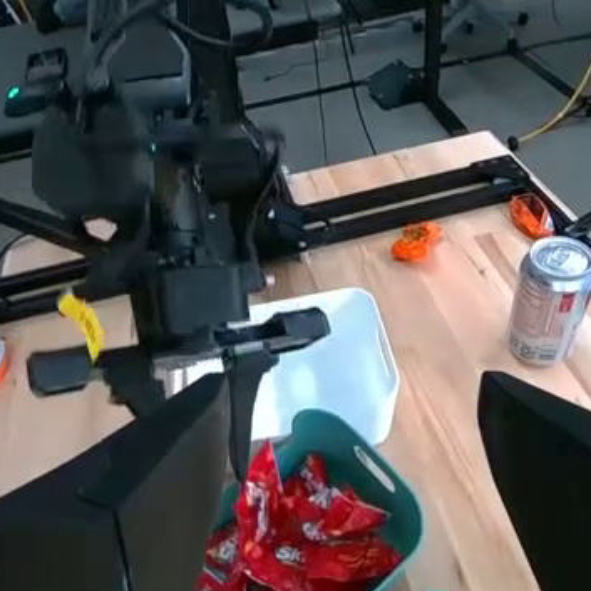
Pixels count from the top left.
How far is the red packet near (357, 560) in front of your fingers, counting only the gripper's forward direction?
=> 0.209 m
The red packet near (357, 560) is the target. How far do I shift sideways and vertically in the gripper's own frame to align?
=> 0.024 m to the right and 0.261 m down
